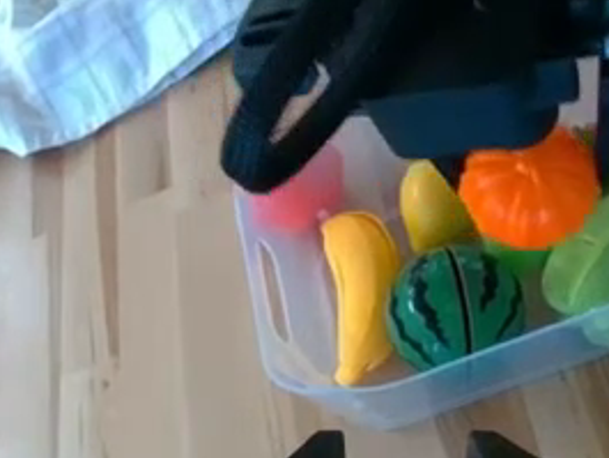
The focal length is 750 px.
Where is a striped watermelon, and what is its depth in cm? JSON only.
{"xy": [456, 302], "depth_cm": 32.5}
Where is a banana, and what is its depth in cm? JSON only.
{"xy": [357, 300], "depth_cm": 35.0}
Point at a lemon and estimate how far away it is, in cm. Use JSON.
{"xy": [430, 201], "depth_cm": 35.9}
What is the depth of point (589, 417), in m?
0.336
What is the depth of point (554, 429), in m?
0.339
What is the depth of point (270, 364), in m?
0.384
